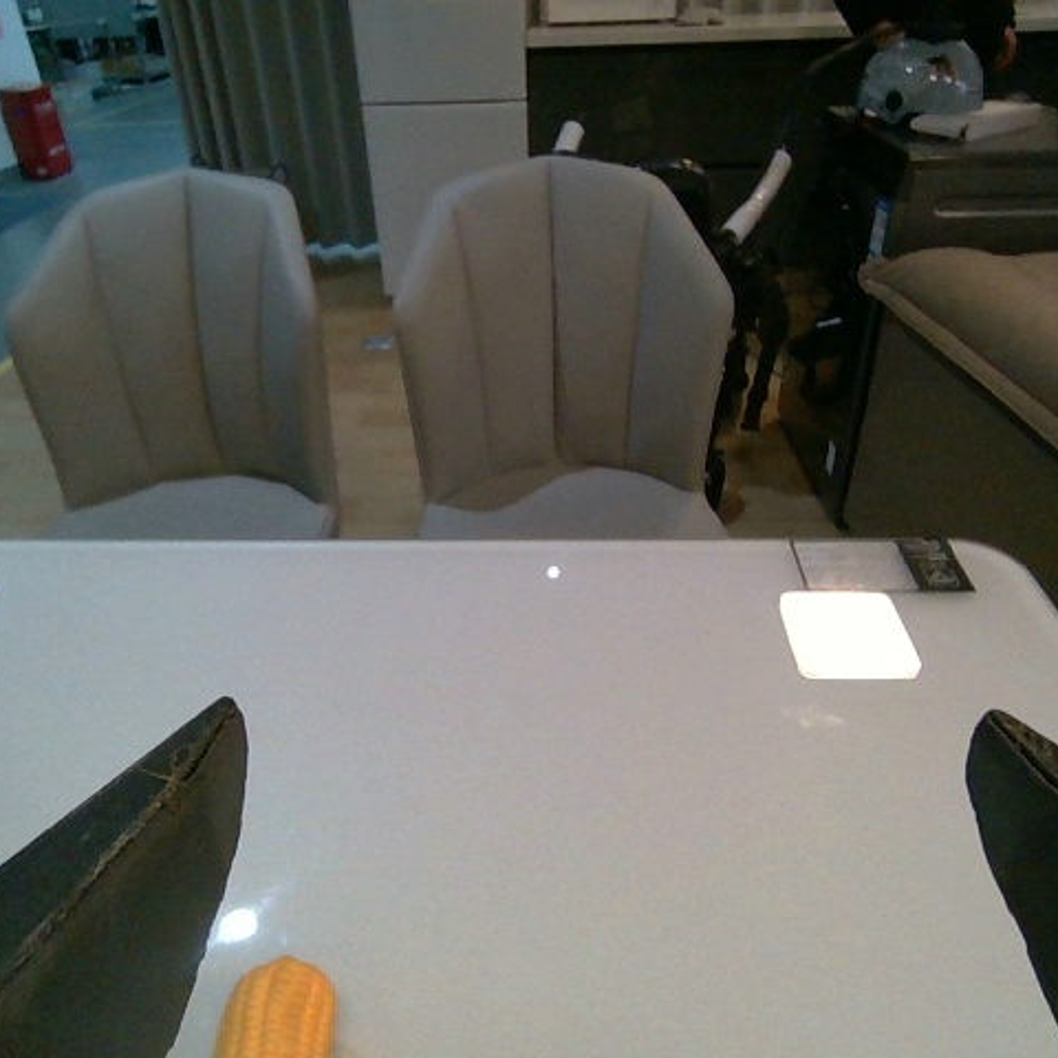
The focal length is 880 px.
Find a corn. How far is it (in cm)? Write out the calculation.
Pixel: (281, 1012)
Edges: (228, 1007), (336, 1007)
Size in pixels = 336 - 228 = 108 px
Actual size ≈ 4.6 cm
Depth = focal length × actual size / size in pixels = 880 × 4.6 / 108 = 37.5 cm
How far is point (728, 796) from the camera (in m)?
0.55
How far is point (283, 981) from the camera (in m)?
0.37
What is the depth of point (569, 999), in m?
0.44
